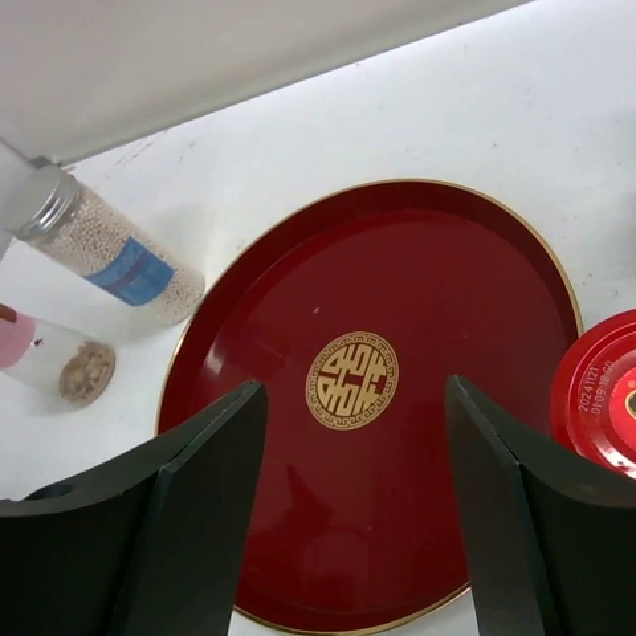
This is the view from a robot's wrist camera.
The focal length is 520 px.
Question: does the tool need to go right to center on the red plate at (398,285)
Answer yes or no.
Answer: yes

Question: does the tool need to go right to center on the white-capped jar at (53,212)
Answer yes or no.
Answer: no

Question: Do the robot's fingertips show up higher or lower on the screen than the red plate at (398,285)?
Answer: lower

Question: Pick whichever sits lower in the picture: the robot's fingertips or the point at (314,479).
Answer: the point at (314,479)

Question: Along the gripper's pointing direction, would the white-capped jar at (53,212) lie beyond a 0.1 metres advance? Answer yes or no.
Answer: yes

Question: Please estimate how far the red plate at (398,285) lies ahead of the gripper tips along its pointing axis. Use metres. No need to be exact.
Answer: 0.18

